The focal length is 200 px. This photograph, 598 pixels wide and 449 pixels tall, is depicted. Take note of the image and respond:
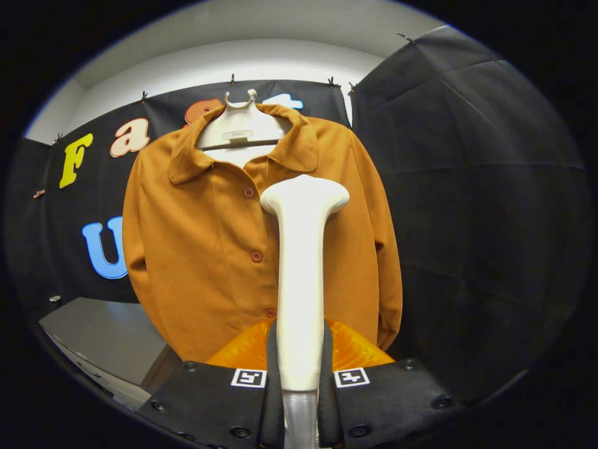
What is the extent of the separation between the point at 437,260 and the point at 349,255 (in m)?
0.451

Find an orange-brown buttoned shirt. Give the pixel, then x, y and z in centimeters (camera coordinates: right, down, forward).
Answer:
(197, 249), at (-14.1, 3.8, 25.8)

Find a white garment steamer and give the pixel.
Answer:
(300, 268)

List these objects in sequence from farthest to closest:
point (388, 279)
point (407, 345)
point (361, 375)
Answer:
point (407, 345)
point (388, 279)
point (361, 375)

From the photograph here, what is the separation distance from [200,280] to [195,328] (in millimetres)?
92

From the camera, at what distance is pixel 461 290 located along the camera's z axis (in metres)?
0.426

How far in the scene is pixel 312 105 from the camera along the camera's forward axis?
3.134ft

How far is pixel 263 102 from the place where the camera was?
859mm

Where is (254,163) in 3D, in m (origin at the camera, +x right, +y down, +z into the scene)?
(-0.064, -0.101, 0.278)

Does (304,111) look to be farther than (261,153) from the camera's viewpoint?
Yes

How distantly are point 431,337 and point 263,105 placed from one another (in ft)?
2.942

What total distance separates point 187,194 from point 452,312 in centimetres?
75.4

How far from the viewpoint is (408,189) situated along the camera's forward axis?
0.675m

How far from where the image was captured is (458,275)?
0.449 meters

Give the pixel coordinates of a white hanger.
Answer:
(240, 128)

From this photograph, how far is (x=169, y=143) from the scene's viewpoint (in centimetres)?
27.2

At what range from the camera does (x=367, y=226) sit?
11.95 inches

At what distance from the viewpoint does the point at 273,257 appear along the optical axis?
10.74 inches

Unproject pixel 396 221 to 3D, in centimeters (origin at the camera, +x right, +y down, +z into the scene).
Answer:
(38.9, -1.9, 75.0)

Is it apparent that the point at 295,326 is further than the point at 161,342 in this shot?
No
